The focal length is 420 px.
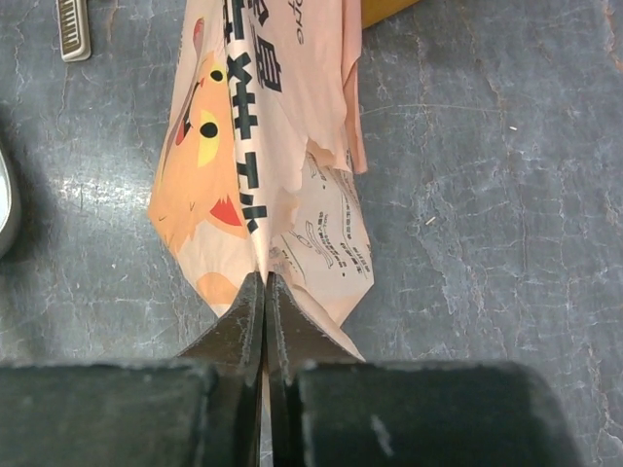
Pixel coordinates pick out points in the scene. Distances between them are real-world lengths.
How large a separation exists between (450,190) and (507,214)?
0.047m

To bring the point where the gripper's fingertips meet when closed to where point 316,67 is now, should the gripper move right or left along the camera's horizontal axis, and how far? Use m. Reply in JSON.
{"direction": "right", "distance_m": 0.019}

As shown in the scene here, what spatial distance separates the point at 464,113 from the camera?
341mm

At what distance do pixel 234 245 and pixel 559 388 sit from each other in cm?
27.4

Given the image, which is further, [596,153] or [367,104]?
[596,153]

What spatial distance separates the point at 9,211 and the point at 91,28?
0.161 m

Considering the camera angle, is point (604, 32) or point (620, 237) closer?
point (620, 237)

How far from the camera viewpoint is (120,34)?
0.304 metres

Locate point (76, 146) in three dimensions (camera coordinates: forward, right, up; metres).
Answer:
(0.282, -0.167, 0.062)

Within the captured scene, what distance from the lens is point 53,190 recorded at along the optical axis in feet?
0.896

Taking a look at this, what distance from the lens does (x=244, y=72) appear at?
134mm

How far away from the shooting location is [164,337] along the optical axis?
0.880 feet

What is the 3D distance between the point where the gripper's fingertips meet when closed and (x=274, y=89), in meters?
0.070

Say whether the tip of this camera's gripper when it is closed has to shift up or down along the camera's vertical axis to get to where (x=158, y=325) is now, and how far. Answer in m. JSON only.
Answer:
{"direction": "down", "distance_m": 0.043}

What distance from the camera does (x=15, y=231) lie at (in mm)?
240

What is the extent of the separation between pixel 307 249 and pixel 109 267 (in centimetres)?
16.8

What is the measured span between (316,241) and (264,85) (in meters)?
0.067

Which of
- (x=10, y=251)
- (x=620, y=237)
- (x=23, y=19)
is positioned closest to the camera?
(x=10, y=251)

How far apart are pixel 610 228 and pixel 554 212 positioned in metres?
0.046

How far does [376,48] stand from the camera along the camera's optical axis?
339mm

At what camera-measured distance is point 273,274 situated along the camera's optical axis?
0.138 metres

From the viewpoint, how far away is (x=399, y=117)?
0.330 metres

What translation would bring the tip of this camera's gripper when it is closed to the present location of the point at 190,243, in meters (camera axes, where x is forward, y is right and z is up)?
(0.034, -0.037, 0.013)

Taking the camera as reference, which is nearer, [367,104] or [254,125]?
[254,125]

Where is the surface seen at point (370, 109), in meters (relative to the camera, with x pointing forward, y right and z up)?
(0.327, 0.044, 0.095)

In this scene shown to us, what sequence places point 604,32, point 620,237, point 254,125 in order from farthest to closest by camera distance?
1. point 604,32
2. point 620,237
3. point 254,125

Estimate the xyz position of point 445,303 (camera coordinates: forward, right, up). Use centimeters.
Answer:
(30.7, 9.4, -4.9)
